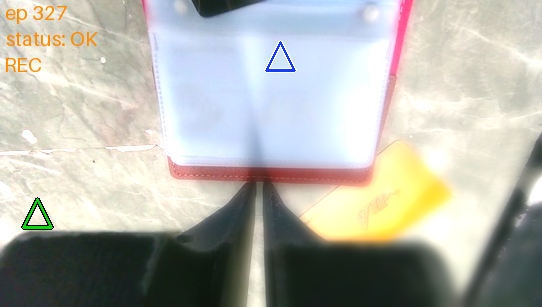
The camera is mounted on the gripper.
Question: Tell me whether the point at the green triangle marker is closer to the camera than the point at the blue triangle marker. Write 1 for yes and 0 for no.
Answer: 0

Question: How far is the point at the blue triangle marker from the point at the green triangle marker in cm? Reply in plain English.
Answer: My estimate is 16.9 cm.

